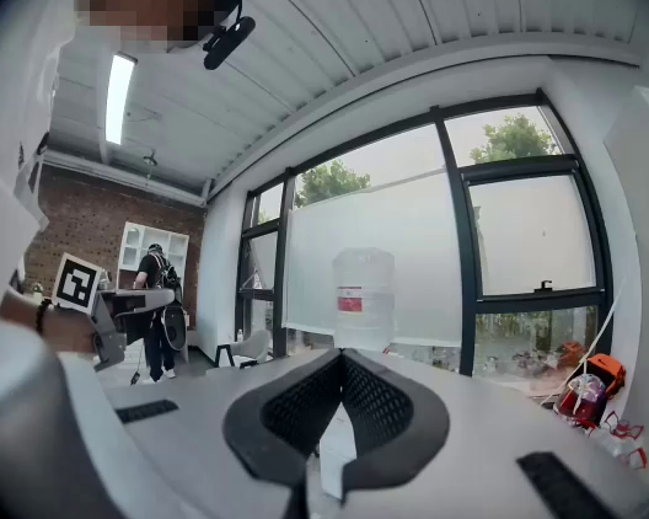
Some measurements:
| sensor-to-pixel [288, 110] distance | 1.58 m. |
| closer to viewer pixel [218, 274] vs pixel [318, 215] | Pixel [318, 215]. |
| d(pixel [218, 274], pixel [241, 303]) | 0.49 m. |
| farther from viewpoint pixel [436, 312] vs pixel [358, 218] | Pixel [358, 218]. |
